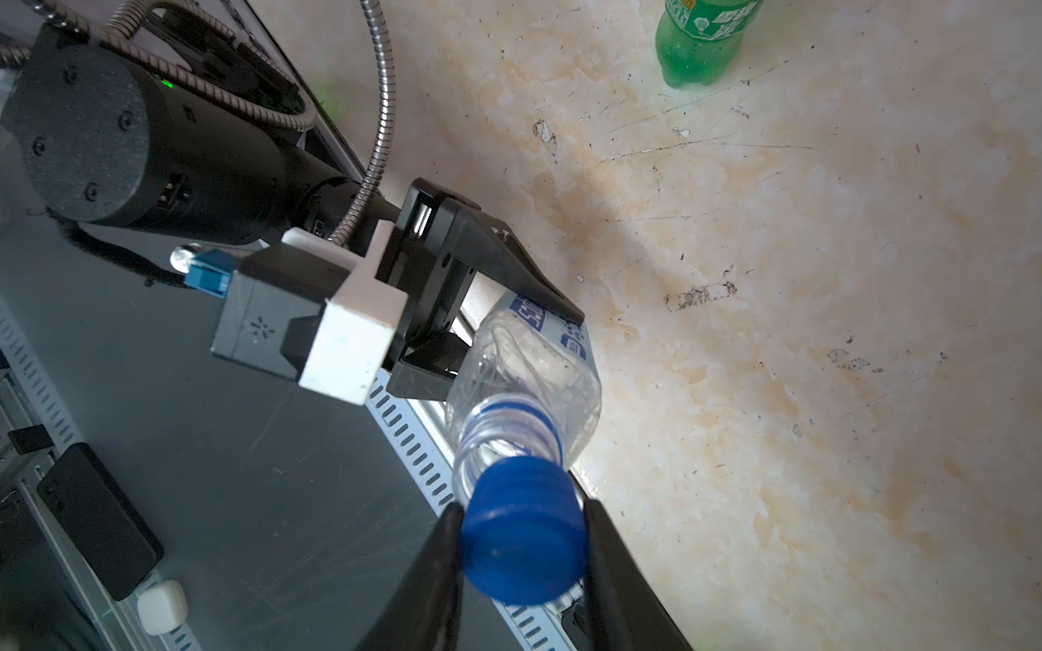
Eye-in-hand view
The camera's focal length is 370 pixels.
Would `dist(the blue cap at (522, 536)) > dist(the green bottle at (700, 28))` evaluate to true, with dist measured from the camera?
no
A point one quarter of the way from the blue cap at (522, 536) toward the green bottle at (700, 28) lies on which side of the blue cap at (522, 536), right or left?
right
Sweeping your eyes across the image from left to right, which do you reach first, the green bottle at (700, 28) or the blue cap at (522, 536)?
the blue cap
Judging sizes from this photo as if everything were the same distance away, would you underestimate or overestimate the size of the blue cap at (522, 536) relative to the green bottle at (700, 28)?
overestimate
